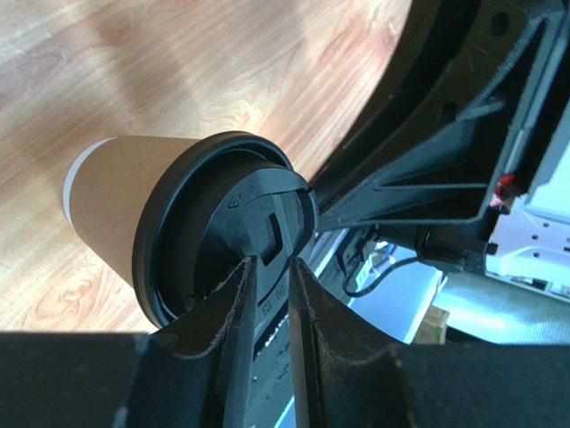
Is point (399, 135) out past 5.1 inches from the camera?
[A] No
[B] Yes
B
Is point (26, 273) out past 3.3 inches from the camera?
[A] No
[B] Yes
B
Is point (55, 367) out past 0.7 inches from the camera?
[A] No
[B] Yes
B
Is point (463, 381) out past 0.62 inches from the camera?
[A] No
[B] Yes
B
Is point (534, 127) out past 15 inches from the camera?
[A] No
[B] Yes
A
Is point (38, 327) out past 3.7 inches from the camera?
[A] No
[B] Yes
B
